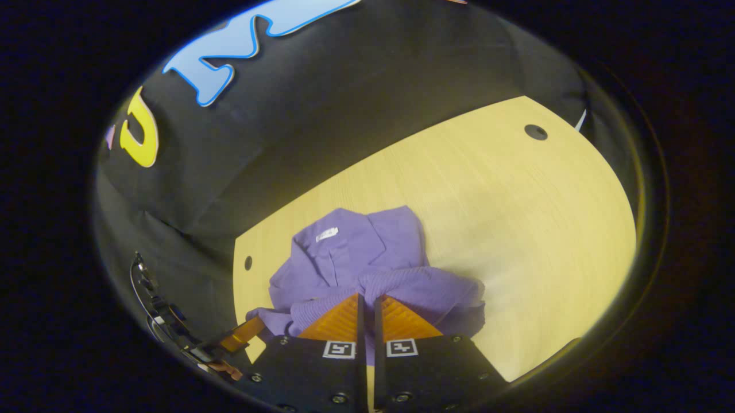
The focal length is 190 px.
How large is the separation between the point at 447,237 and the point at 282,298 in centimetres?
35.7

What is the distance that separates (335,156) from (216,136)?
283mm

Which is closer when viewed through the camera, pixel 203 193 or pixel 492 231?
pixel 492 231

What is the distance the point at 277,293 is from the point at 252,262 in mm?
207

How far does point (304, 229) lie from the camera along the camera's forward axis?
39.6cm

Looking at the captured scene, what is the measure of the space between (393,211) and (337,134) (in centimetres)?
21.4

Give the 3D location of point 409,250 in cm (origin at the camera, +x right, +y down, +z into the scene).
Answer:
(6.7, 4.3, 26.2)

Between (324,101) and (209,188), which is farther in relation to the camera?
(209,188)

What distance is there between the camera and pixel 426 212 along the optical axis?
11.62 inches

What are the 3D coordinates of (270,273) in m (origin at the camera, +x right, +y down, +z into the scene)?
(-0.243, 0.148, 0.441)

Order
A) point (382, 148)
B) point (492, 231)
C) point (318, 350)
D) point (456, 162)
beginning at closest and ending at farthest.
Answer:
point (318, 350) < point (492, 231) < point (456, 162) < point (382, 148)

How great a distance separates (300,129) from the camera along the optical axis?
31.4 centimetres

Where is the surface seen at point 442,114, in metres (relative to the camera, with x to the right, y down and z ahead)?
(0.174, -0.271, 0.320)

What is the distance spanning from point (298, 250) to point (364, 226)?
0.158 meters

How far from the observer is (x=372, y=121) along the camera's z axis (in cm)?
32.6

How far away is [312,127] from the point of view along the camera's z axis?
314mm

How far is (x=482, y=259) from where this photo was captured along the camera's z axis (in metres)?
0.219

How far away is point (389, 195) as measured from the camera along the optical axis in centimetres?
34.7

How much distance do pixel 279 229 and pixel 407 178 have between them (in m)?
0.367

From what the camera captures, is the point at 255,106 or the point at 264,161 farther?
the point at 264,161

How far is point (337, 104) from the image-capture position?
27.5cm

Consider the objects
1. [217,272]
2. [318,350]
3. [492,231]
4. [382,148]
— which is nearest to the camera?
[318,350]

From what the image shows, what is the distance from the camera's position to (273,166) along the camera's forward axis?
39.3 centimetres
